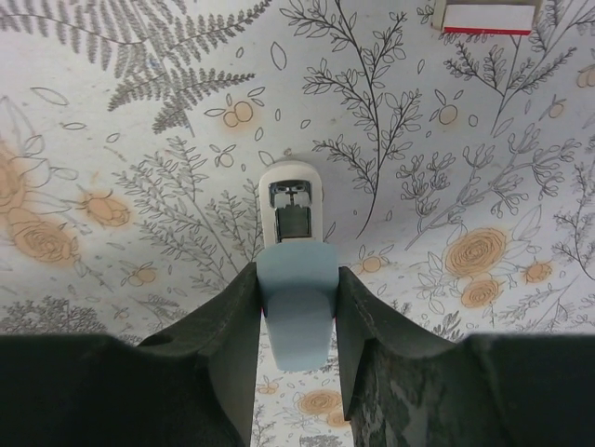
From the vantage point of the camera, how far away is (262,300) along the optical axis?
0.423 ft

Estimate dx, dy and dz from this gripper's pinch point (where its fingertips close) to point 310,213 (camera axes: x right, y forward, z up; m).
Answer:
(0.006, 0.035, 0.026)

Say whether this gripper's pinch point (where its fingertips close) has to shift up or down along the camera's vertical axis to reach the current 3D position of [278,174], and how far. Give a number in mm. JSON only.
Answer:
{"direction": "up", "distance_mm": 44}

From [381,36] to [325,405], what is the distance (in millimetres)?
286

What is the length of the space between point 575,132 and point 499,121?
4.4cm

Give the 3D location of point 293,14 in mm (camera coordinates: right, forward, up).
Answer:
(-3, 137, 81)

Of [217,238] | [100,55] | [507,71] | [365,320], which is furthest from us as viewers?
[217,238]

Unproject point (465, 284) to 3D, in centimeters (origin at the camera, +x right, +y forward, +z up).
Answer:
(10.9, 24.1, -3.8)

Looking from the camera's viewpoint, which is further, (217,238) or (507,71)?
(217,238)

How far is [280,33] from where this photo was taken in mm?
140

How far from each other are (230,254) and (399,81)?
0.122 m

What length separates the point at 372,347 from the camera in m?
0.073

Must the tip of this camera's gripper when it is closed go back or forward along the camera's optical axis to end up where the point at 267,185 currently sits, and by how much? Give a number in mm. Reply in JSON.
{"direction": "forward", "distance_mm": 26}

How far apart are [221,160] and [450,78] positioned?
108 mm

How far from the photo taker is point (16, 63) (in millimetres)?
135

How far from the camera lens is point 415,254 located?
21.9 centimetres

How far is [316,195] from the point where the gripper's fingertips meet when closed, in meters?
0.048

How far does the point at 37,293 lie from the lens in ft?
0.665

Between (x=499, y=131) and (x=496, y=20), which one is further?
(x=499, y=131)

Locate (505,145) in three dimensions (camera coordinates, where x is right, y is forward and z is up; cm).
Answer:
(10.3, 18.2, 4.1)

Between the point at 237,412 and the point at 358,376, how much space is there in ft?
0.105

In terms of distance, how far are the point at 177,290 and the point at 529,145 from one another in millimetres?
206

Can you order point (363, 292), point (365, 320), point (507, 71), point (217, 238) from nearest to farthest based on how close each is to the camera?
point (365, 320) < point (363, 292) < point (507, 71) < point (217, 238)

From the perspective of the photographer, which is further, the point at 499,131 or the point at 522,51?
the point at 499,131

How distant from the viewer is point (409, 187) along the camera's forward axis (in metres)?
0.190

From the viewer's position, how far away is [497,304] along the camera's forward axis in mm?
257

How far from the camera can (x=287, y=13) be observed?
0.136 meters
